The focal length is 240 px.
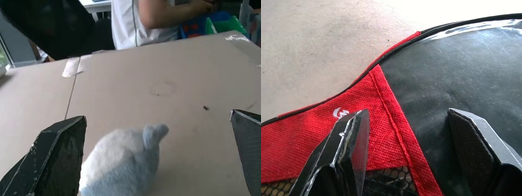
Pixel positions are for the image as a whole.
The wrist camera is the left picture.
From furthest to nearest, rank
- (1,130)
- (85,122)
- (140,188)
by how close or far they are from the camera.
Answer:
(1,130), (140,188), (85,122)

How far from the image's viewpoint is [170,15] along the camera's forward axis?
2.860 feet

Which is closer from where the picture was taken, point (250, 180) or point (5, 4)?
point (250, 180)

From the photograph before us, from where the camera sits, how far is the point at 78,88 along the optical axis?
1.597 feet

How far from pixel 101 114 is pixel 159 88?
0.11 metres

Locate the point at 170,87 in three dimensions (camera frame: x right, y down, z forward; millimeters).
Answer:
(71, -18, 422)

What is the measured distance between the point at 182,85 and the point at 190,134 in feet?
0.43

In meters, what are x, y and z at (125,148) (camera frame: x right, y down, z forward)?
(-0.004, 0.044, 0.208)

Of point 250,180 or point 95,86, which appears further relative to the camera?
point 95,86

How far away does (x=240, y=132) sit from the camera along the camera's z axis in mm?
91

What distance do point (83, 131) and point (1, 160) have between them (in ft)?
0.99

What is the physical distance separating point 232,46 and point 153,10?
1.354 ft

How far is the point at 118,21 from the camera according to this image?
0.92m

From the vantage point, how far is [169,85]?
43.0cm

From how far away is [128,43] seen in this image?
92.7cm

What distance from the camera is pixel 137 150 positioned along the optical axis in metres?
0.21

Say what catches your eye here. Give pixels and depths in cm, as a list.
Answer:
- white shirt (126, 6): 89.8 cm

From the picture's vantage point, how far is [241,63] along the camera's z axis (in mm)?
452
